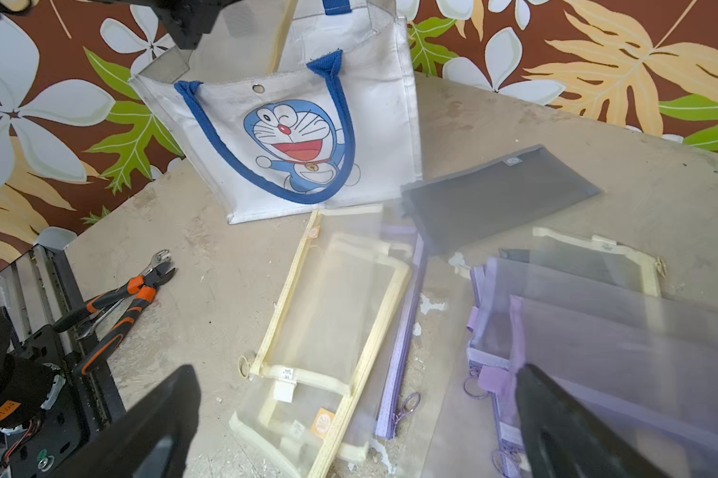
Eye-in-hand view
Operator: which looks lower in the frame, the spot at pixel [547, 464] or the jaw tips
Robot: The spot at pixel [547, 464] is lower in the frame.
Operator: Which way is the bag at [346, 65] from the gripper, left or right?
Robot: It's left for the bag at [346, 65].
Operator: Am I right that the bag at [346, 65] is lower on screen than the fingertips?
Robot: No.
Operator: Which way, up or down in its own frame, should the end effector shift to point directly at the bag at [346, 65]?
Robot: You'd move up.
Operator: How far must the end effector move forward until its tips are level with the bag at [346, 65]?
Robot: About 276 mm along the axis.
